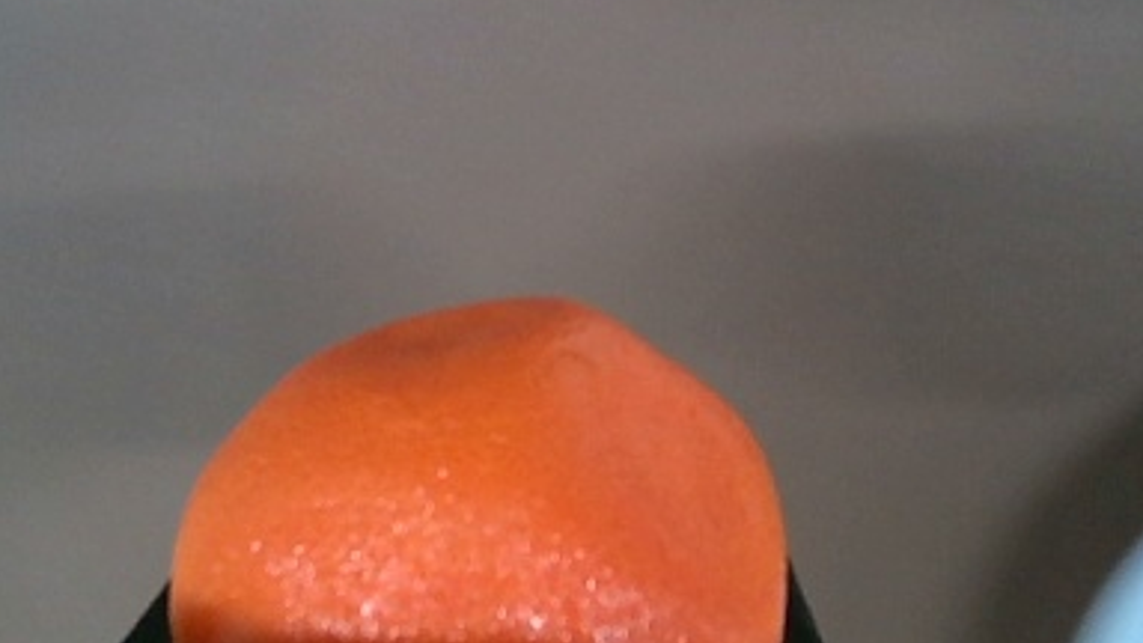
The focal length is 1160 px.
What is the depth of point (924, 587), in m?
0.325
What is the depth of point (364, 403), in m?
0.126
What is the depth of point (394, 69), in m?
0.287
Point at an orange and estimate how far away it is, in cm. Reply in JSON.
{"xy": [477, 584], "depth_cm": 11.2}
